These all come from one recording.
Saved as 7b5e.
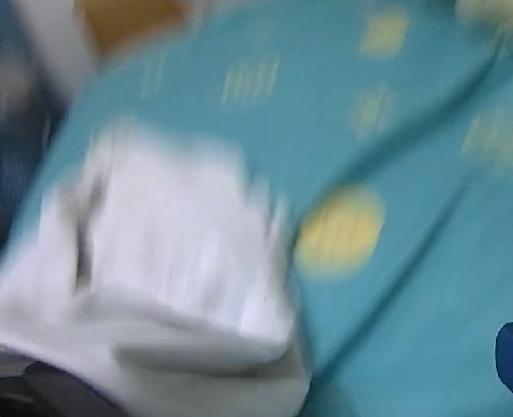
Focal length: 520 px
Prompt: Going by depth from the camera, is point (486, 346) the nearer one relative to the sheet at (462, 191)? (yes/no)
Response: yes

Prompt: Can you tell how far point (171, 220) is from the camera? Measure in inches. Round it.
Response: It's roughly 15 inches from the lens.

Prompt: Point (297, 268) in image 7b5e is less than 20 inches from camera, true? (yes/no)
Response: yes

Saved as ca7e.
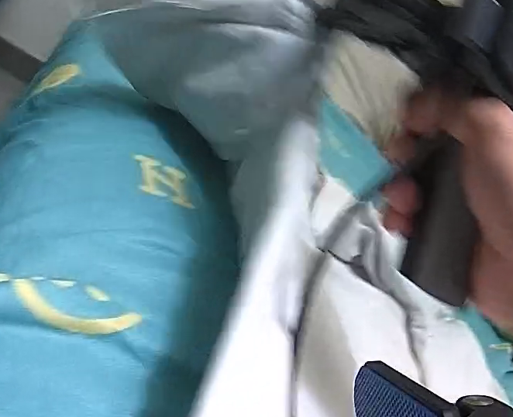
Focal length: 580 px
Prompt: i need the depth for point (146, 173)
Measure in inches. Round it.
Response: Its depth is about 16 inches.

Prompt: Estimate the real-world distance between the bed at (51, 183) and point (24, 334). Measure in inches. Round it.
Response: Around 5 inches.

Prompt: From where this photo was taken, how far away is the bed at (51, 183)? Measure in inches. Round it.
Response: Estimated at 13 inches.

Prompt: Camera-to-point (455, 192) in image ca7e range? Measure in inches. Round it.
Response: That's 10 inches.

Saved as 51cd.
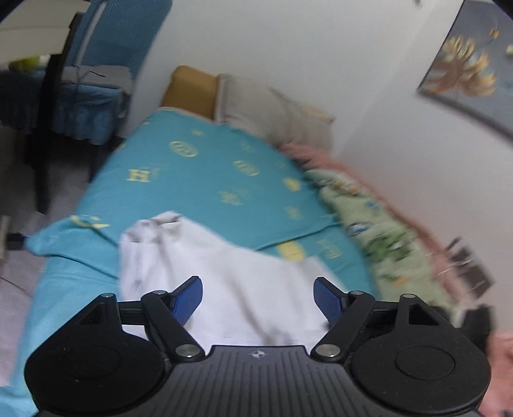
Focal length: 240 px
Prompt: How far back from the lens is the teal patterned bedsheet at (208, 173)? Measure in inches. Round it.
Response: 22 inches, roughly.

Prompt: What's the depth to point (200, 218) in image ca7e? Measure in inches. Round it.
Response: It's 15 inches away.

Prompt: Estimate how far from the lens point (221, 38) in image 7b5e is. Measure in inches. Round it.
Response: About 34 inches.

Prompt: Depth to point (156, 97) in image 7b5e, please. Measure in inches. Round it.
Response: About 30 inches from the camera.

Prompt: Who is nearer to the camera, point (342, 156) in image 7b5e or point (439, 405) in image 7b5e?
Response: Point (439, 405) in image 7b5e sits closer.

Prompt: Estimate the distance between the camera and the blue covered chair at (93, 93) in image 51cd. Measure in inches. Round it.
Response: Roughly 24 inches.

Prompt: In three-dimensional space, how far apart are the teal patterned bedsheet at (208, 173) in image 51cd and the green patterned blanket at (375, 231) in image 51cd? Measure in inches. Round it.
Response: It's about 21 inches.

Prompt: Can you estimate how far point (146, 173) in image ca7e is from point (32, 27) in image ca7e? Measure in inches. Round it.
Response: Approximately 37 inches.

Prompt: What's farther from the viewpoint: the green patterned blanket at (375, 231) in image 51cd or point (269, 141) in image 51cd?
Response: Point (269, 141) in image 51cd, I'd say.

